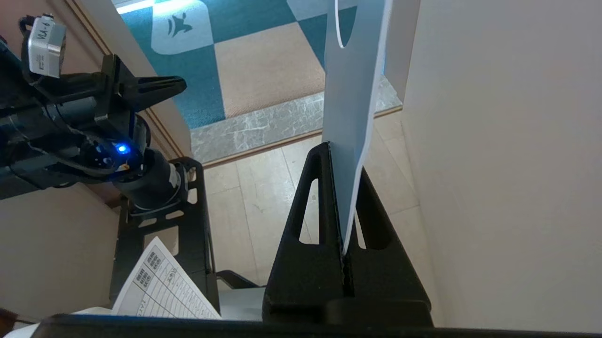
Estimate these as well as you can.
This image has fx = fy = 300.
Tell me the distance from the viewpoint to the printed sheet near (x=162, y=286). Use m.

0.268 metres.

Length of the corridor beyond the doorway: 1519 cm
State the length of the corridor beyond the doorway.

The corridor beyond the doorway is 1519 cm long.

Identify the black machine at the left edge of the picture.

It is a robot arm.

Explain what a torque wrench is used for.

A torque wrench is used to tighten a bolt or nut to a specific torque.

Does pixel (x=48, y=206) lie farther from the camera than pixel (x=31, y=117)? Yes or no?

Yes.

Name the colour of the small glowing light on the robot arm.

Blue

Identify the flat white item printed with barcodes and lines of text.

A printed sheet of paper

